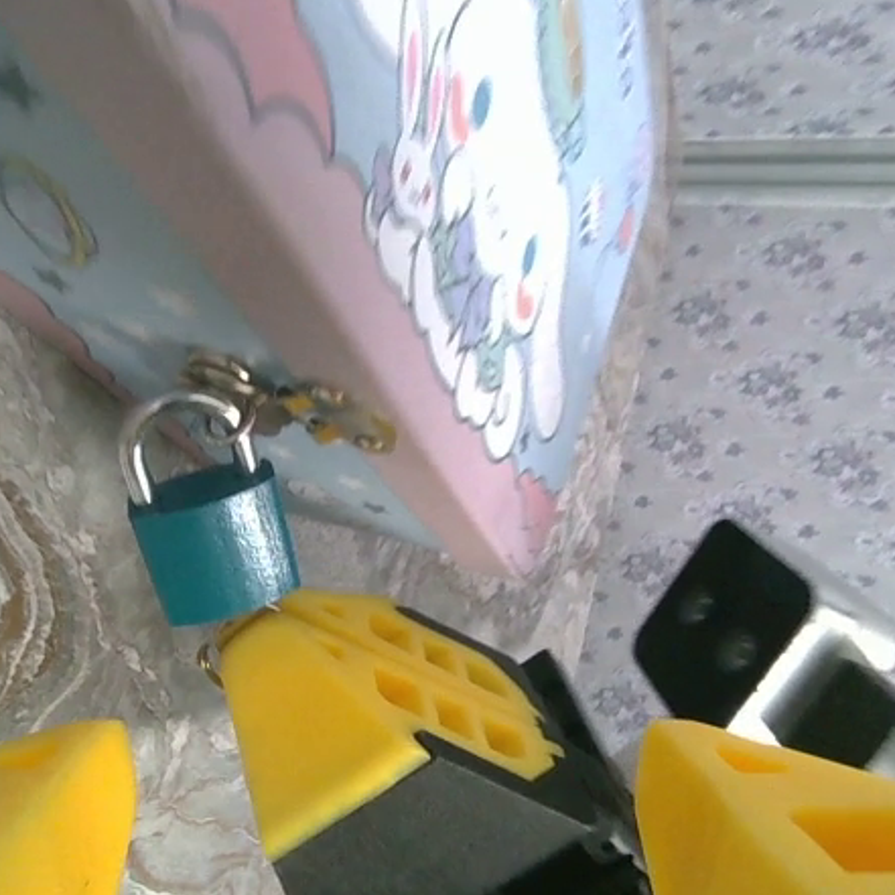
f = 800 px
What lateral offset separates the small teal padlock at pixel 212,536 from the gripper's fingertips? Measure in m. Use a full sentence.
I need to move sideways to line up with the small teal padlock at pixel 212,536, and the move is 0.028 m left.
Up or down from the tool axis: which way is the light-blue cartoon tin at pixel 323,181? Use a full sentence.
For pointing at the light-blue cartoon tin at pixel 323,181, the required vertical shift in the gripper frame is up.
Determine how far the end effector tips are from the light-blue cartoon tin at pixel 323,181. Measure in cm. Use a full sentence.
The straight-line distance between the gripper tips and the light-blue cartoon tin at pixel 323,181 is 6.6 cm.
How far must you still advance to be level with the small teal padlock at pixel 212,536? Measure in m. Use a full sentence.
The small teal padlock at pixel 212,536 lies ahead of the gripper tips, along the gripper axis, by 0.044 m.
